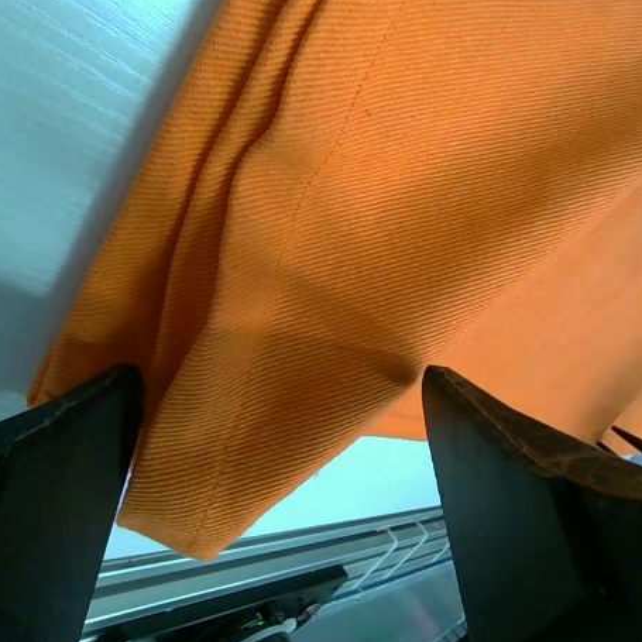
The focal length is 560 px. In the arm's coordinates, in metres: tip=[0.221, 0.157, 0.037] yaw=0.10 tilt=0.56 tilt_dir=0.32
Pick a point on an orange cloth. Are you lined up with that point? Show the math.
Orange cloth: pixel (488, 175)
Spot straight below the gripper: (278, 378)
Error right in the picture ≈ 0.082 m
Error up in the picture ≈ 0.030 m
Picture right, in the arm's axes = (cos(yaw), sin(yaw)) = (cos(0.10), sin(0.10)) = (0.995, 0.100)
Picture up, in the arm's axes = (-sin(yaw), cos(yaw)) = (-0.100, 0.995)
Move = error right · picture right + error up · picture up = 0.082 · (0.995, 0.100) + 0.030 · (-0.100, 0.995) = (0.079, 0.038) m
New position = tip + move = (0.221, 0.157) + (0.079, 0.038) = (0.300, 0.195) m
Distance to move = √(0.079² + 0.038²) = 0.088 m
Lined up (within 0.02 m)? 0.088 ≥ 0.02, so no
